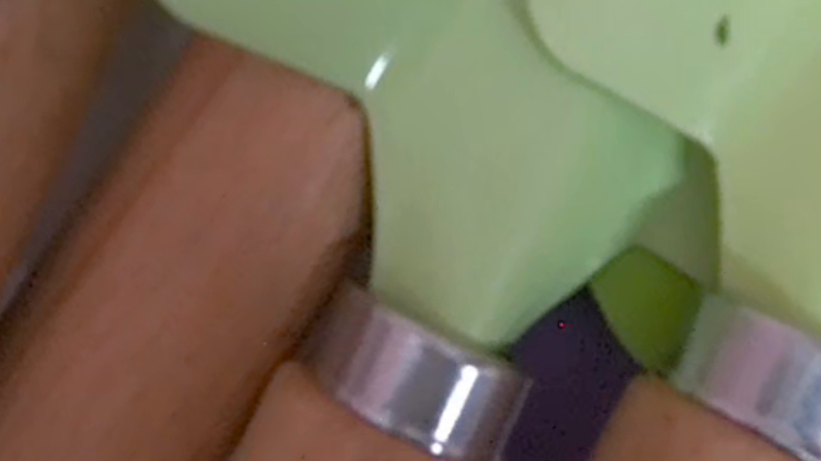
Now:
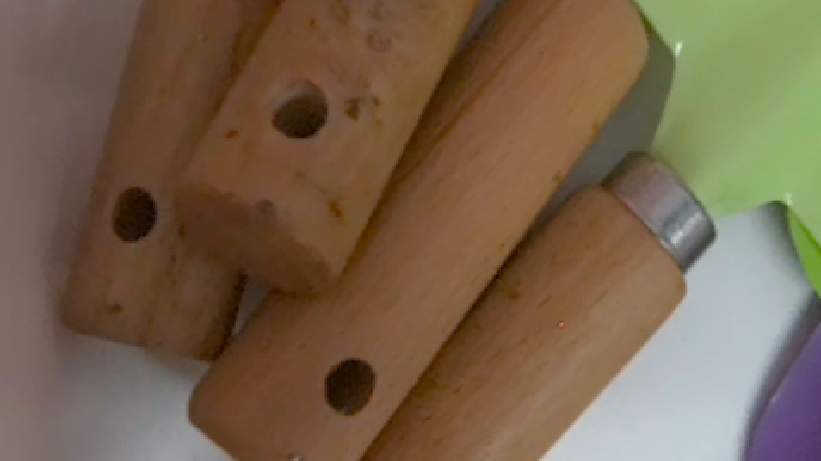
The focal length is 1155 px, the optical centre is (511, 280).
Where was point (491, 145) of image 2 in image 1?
[127, 304]
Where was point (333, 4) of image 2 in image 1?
out of view
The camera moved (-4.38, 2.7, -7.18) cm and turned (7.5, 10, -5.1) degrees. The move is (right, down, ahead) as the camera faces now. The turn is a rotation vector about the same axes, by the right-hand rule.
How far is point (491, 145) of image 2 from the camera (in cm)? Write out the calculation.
Same point in image 1: (127, 304)
Lens distortion: small, but non-square pixels can throw off triangulation
Depth ≈ 15.6 cm
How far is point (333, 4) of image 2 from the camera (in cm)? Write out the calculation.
Same point in image 1: out of view, so can't triangulate
Depth ≈ 14.3 cm
